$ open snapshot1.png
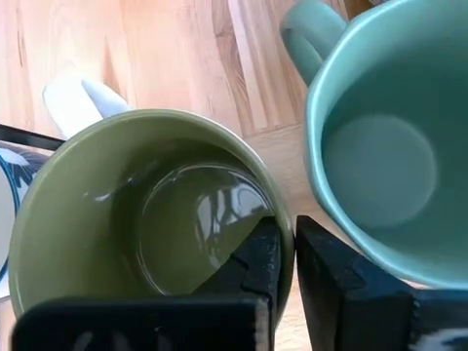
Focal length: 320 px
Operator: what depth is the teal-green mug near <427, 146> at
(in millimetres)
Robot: 165 mm
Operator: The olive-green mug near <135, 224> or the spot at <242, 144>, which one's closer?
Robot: The spot at <242, 144>
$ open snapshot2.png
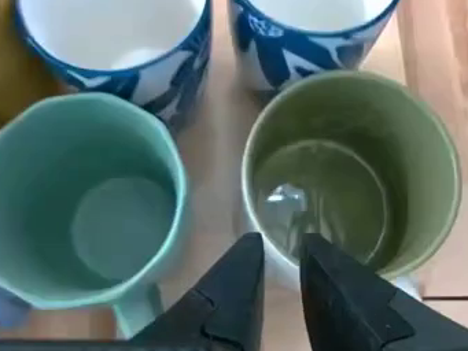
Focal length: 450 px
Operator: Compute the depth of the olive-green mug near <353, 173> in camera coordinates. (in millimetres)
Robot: 276 mm
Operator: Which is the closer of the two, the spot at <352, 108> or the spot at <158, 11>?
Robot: The spot at <158, 11>
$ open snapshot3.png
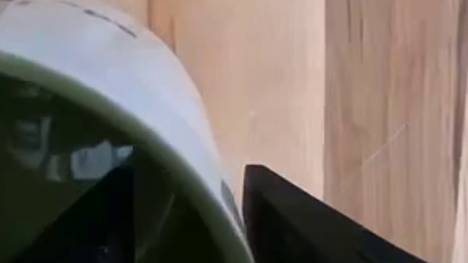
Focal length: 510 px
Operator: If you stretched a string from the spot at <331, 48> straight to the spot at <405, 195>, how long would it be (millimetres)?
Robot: 56 mm
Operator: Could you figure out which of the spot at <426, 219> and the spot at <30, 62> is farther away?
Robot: The spot at <426, 219>
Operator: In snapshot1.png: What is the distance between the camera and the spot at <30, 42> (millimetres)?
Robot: 282 mm
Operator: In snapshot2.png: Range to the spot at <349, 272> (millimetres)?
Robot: 82 mm
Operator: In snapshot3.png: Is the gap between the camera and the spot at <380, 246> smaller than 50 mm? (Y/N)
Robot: N
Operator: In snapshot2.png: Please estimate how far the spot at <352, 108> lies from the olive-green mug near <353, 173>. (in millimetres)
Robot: 59 mm
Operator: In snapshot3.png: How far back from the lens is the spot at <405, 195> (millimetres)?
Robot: 180 mm
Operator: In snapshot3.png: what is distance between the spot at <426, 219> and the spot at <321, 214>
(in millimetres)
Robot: 111 mm
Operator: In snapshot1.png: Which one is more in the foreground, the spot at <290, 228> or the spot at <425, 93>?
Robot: The spot at <290, 228>
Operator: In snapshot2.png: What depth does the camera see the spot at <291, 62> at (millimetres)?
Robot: 209 mm
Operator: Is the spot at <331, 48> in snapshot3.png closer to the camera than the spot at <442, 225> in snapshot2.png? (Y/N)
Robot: Y
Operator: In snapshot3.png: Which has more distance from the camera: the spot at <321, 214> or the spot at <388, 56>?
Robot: The spot at <388, 56>
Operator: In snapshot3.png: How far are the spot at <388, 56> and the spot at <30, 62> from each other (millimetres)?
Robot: 125 mm
